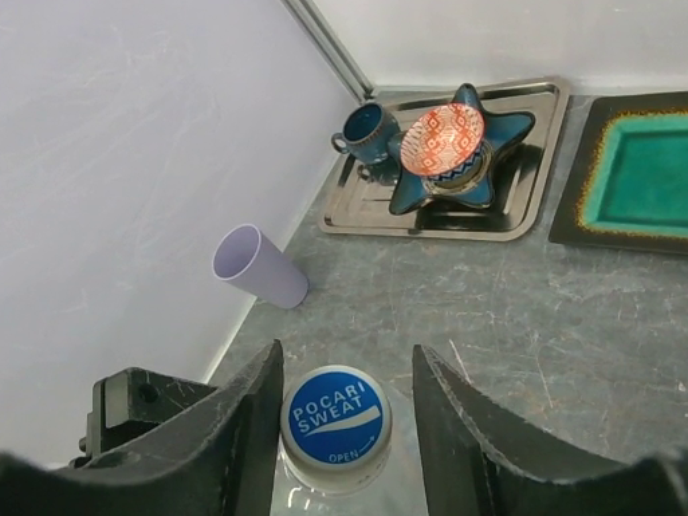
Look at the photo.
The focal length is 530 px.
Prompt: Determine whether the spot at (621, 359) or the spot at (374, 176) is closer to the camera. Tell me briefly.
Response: The spot at (621, 359) is nearer.

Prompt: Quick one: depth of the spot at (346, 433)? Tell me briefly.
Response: About 12.9 cm.

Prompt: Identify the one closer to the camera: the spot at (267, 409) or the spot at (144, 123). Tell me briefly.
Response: Going with the spot at (267, 409).

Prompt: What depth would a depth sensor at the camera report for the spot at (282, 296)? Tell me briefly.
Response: About 76.0 cm from the camera.

